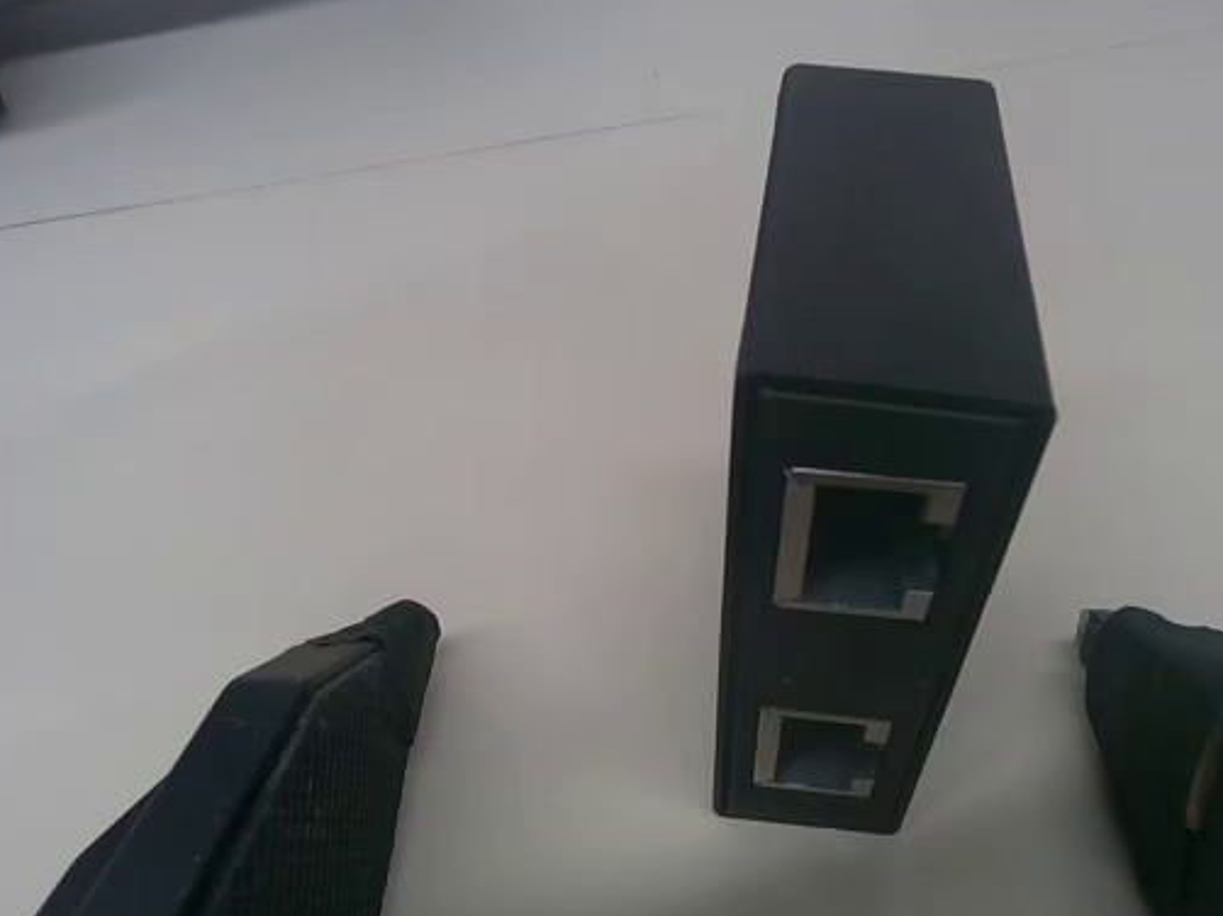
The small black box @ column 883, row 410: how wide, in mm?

20 mm

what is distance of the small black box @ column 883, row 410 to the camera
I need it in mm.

60 mm

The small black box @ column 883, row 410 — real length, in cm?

7.1 cm

